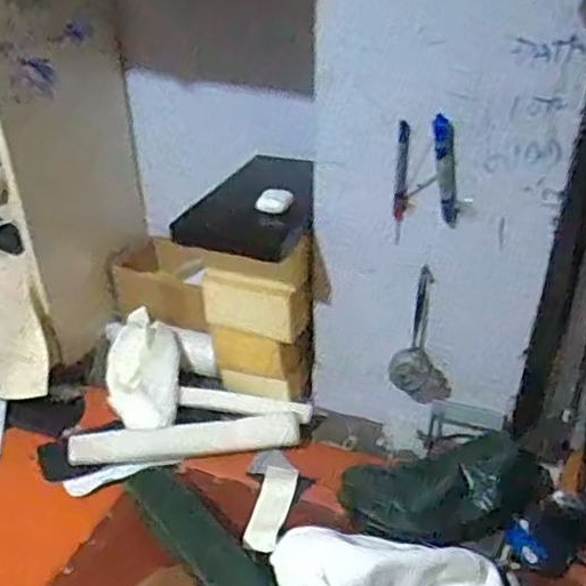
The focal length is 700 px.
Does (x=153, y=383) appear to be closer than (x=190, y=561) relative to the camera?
No

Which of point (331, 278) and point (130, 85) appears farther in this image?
point (130, 85)

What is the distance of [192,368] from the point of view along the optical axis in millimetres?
1186

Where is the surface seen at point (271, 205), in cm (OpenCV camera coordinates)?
(-2.8, -11.5, 95.2)

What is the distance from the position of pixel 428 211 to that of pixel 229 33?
40.1 cm

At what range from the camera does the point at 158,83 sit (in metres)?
1.210

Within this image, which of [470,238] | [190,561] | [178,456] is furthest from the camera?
[178,456]

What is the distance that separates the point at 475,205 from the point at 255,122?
1.493 feet

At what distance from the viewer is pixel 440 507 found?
0.888 m

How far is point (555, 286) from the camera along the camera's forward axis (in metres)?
1.069

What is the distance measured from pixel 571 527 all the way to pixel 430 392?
10.63 inches

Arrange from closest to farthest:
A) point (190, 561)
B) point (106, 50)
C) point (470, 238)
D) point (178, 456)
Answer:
1. point (190, 561)
2. point (470, 238)
3. point (178, 456)
4. point (106, 50)

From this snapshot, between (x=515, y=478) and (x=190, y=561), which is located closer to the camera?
(x=190, y=561)

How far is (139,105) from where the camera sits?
124.4 cm

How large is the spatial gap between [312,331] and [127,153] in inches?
20.08

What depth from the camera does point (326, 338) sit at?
1.062 m

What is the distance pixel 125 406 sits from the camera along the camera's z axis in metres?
1.057

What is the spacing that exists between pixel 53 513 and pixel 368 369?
1.642 ft

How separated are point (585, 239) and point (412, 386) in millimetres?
337

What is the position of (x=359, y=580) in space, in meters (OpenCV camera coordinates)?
(0.075, 0.327, 0.774)

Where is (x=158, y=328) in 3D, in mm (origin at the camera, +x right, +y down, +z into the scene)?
(-219, 59, 1163)

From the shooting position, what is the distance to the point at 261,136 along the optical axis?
1.216m

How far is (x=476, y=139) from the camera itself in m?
0.859
